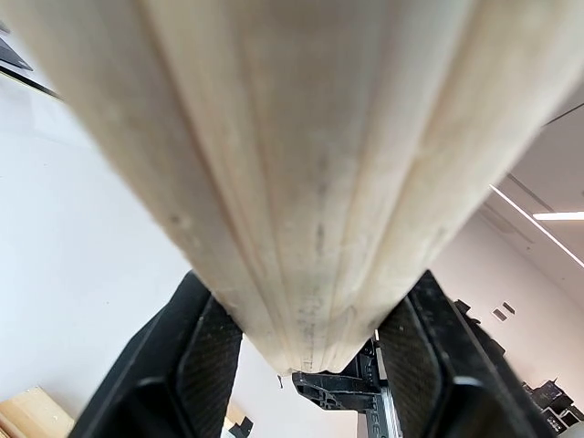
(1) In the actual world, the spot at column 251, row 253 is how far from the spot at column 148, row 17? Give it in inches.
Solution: Best guess: 1.5in.
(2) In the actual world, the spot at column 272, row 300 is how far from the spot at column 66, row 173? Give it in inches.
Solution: Best guess: 23.0in.
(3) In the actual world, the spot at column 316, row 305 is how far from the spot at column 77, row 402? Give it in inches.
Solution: Best guess: 11.7in.
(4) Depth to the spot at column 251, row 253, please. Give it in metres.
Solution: The spot at column 251, row 253 sits about 0.054m away.
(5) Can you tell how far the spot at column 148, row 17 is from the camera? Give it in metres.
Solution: The spot at column 148, row 17 sits about 0.032m away.
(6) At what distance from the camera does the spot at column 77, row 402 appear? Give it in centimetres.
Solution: Around 24.1cm.
